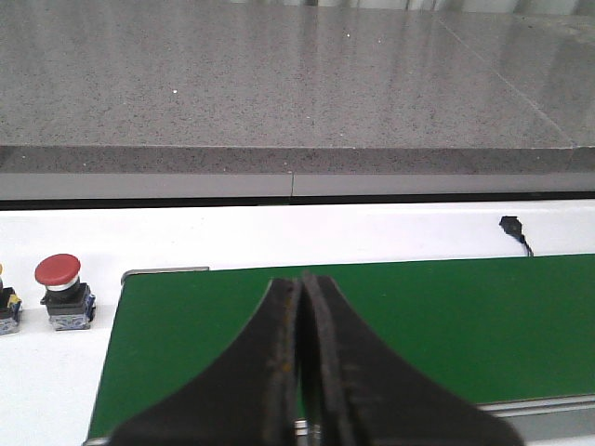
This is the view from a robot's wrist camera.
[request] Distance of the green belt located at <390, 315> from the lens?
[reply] 16.0 inches
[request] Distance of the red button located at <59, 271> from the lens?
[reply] 16.4 inches
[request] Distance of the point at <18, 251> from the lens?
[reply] 21.0 inches
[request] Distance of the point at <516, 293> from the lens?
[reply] 17.1 inches
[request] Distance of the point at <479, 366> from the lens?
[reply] 14.6 inches
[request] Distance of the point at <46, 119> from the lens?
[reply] 22.9 inches
